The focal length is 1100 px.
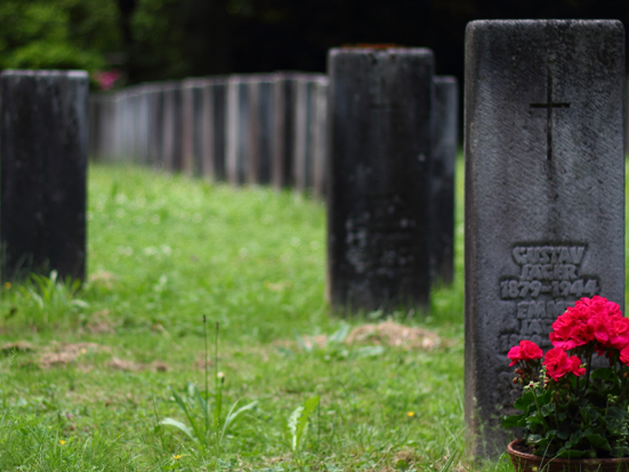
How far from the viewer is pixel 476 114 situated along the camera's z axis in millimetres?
4357

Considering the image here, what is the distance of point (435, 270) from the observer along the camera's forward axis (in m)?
8.22

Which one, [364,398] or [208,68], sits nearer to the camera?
[364,398]

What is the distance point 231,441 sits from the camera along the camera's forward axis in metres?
4.68

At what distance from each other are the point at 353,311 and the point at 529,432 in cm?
319

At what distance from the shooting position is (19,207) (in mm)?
7593

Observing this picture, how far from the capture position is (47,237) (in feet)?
25.2

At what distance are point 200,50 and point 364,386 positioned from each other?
604 inches

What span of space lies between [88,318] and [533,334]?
11.3 ft

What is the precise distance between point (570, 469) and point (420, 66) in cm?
363

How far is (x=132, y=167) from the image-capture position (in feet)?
66.5

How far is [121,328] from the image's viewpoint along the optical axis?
6946mm

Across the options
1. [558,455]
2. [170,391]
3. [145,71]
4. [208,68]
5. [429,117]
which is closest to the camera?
[558,455]

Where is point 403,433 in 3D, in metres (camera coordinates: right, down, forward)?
(0.39, 0.86, 4.93)

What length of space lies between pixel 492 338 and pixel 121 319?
329 centimetres

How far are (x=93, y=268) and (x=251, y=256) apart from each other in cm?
149

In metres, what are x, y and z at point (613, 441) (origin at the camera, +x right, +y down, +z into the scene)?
(1.07, 0.73, 4.10)

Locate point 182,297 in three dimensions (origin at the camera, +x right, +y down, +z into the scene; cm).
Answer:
(-95, 44, 784)

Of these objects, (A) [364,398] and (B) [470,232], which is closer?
(B) [470,232]

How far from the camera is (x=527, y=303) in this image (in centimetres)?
443

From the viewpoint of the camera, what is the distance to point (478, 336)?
14.6 feet

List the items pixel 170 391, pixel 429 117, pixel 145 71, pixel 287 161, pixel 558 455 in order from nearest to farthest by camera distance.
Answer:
pixel 558 455 < pixel 170 391 < pixel 429 117 < pixel 287 161 < pixel 145 71

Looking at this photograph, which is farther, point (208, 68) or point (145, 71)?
point (145, 71)
